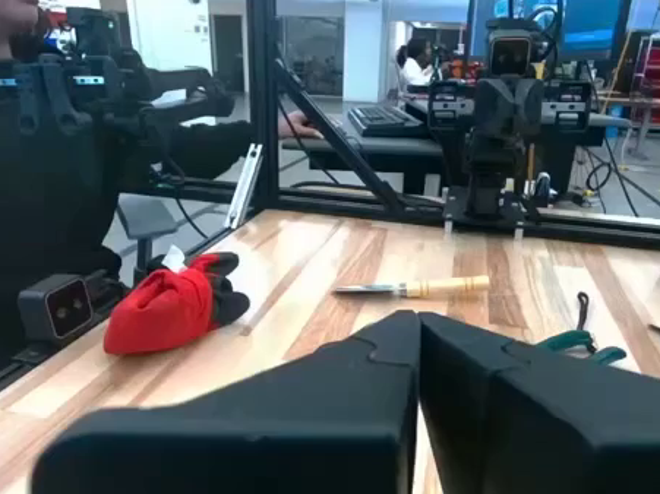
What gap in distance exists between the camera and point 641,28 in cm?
411.2

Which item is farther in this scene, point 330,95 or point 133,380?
point 330,95

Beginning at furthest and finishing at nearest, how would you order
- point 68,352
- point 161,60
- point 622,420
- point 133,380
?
point 161,60
point 68,352
point 133,380
point 622,420

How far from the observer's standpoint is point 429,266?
598 mm

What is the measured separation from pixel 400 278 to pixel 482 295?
3.86 inches

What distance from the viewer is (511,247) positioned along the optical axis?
26.34 inches

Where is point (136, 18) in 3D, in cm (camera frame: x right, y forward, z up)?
(-152.4, 392.2, 182.1)

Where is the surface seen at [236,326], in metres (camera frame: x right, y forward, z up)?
(-0.088, 0.464, -0.076)

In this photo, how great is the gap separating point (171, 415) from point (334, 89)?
479.8cm

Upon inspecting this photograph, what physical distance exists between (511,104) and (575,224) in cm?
35.3

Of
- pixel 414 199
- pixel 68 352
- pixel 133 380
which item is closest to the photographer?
pixel 133 380

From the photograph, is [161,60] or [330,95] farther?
[330,95]

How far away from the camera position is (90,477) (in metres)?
0.040

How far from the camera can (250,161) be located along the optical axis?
765 mm

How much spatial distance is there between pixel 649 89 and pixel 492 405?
5.327m

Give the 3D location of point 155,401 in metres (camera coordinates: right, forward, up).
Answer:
(-0.128, 0.363, -0.114)

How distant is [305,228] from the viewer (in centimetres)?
73.0

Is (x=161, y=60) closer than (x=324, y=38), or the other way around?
(x=161, y=60)

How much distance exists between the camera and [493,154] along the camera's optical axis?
2.192 feet

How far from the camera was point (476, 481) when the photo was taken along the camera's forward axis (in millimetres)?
67

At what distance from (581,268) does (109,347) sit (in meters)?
0.548

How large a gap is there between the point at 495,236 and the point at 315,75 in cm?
423.7

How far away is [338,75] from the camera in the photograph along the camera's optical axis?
4.532 m
